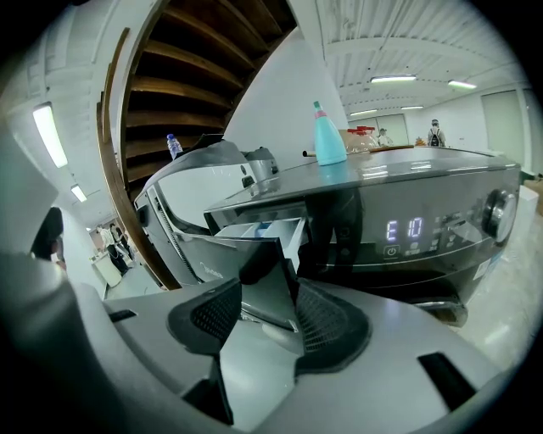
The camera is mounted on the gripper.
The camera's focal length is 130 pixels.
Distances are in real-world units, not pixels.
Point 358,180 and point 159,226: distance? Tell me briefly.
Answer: About 75.2 cm apart.
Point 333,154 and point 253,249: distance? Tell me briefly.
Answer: About 32.5 cm apart.
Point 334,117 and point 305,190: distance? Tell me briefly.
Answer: About 171.8 cm apart.
